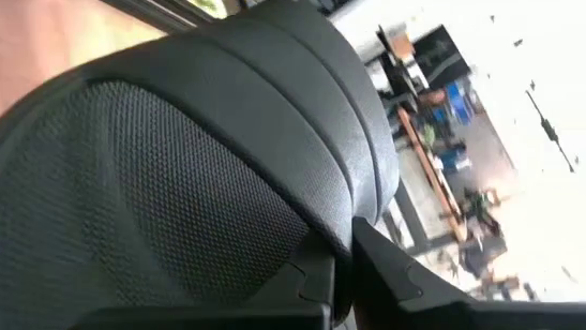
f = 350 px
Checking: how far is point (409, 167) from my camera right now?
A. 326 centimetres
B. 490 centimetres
A
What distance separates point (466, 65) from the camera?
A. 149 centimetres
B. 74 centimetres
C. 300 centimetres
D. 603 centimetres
C
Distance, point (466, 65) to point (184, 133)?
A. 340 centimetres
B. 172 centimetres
A
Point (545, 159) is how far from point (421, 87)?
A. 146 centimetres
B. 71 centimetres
A
